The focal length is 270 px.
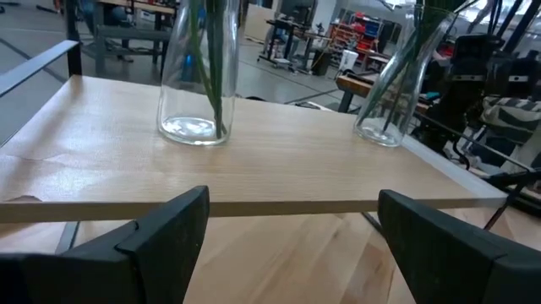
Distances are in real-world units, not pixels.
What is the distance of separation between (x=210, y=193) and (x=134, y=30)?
3422 millimetres

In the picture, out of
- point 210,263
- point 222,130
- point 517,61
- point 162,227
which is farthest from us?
point 517,61

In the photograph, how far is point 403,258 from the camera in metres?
0.09

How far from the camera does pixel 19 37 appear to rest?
341.2 centimetres

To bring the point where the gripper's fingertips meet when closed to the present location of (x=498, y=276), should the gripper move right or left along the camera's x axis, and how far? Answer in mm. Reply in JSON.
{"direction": "right", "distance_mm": 38}

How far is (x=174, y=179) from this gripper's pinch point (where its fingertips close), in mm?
92

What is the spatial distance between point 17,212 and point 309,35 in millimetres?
4954

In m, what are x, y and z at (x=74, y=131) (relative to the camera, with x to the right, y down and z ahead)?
(-0.136, -0.016, 0.186)

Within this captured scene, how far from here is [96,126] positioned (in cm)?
20.1

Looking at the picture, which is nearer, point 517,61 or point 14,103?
point 517,61

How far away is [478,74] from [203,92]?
20.42 inches

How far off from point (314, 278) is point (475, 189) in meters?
0.19

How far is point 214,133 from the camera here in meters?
0.22

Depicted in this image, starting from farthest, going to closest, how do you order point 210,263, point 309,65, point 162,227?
point 309,65 → point 210,263 → point 162,227

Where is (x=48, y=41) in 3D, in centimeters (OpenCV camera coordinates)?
(-291.5, -146.6, 352.6)

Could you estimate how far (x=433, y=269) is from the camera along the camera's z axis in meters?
0.08

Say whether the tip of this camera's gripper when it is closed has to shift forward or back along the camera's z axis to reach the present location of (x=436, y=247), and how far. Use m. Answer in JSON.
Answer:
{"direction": "back", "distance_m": 0.034}

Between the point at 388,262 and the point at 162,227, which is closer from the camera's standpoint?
the point at 162,227

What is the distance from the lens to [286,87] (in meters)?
3.99

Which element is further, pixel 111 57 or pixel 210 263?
pixel 111 57

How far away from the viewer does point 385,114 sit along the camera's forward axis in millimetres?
317

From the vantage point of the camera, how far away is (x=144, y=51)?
3392 mm

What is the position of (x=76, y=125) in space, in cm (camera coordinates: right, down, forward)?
(-14.0, -2.1, 19.3)

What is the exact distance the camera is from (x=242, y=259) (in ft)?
1.04

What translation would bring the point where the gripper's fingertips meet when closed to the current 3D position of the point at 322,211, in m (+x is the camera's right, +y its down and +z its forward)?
(0.025, 0.021, 0.083)

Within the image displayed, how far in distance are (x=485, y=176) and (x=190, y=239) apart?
2.491ft

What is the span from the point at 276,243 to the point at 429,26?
0.971 ft
